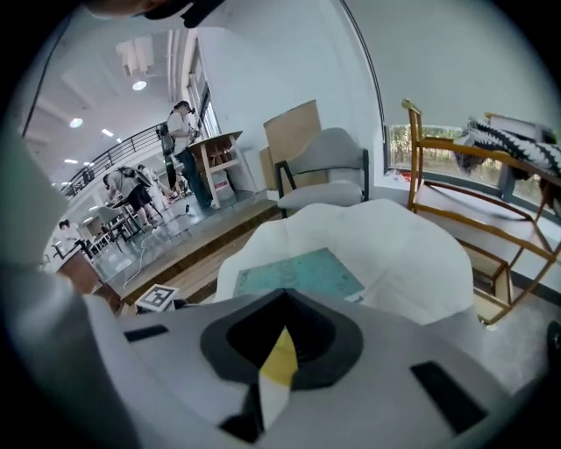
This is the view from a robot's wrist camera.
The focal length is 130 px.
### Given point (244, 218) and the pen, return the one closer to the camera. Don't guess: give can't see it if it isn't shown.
can't see it

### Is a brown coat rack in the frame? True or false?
false

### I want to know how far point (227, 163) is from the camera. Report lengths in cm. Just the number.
130.5

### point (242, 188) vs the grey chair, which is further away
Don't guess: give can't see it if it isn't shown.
point (242, 188)

